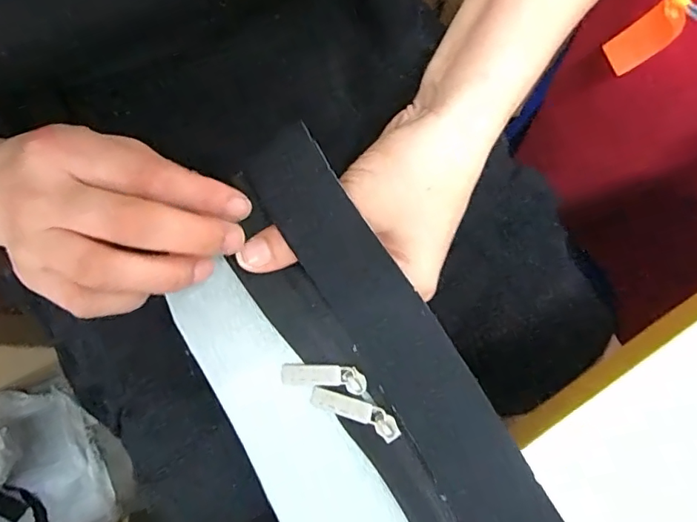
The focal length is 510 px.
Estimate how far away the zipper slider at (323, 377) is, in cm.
24.7
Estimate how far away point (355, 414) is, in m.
0.238
